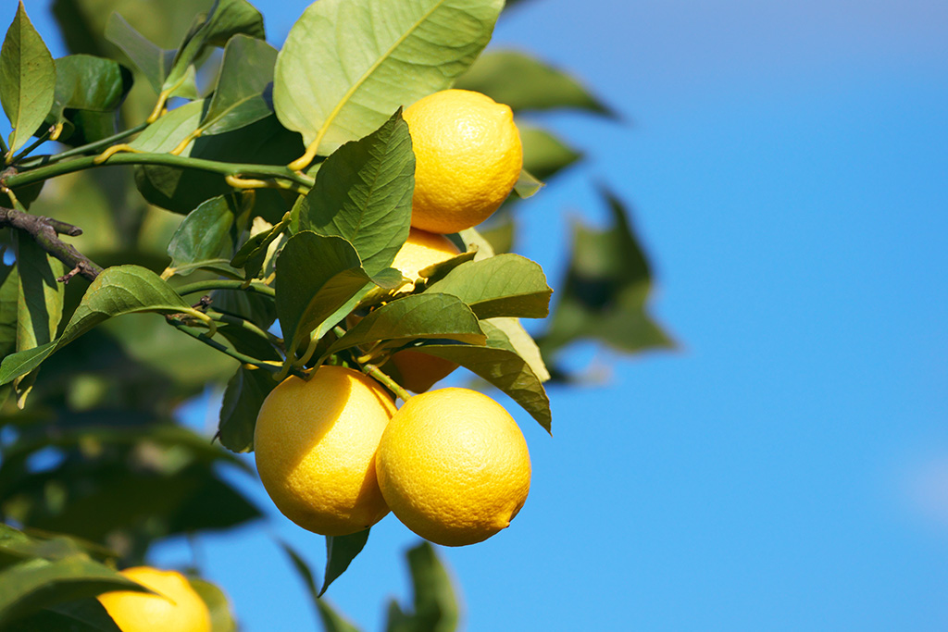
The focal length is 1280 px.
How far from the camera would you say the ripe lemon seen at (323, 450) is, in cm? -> 53.1 cm
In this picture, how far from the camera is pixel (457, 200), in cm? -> 56.8 cm
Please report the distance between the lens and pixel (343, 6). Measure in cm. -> 58.0 cm
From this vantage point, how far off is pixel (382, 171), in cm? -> 50.7 cm
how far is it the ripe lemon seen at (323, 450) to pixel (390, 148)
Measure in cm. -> 12.8 cm
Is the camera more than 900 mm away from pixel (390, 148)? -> nope
